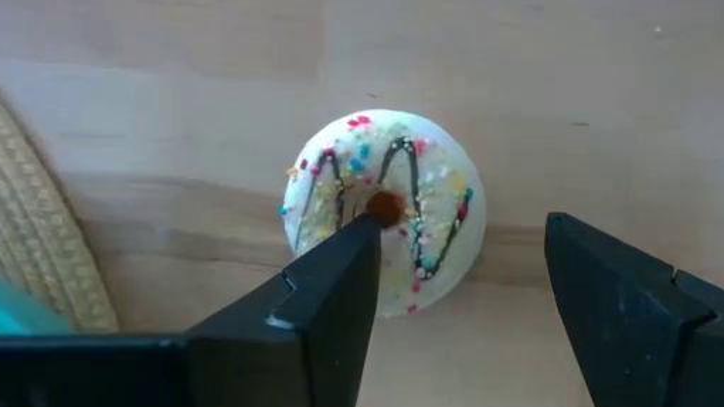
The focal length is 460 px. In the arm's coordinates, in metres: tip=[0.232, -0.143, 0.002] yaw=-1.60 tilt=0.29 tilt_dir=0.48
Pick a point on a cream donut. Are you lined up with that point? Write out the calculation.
Cream donut: at (384, 207)
Where the gripper would land: (473, 231)
Offset right in the picture ≈ -0.022 m
Offset up in the picture ≈ 0.006 m
Picture right, in the arm's axes = (cos(yaw), sin(yaw)) = (cos(-1.60), sin(-1.60)) = (-0.029, -1.000)
Picture up, in the arm's axes = (-sin(yaw), cos(yaw)) = (1.000, -0.029)
Move = offset right × picture right + offset up × picture up = -0.022 × (-0.029, -1.000) + 0.006 × (1.000, -0.029) = (0.007, 0.022) m
Goal = tip + move = (0.232, -0.143) + (0.007, 0.022) = (0.239, -0.121) m
Distance to move = √(0.007² + 0.022²) = 0.023 m
Lined up (within 0.02 m)? 0.023 ≥ 0.02, so no
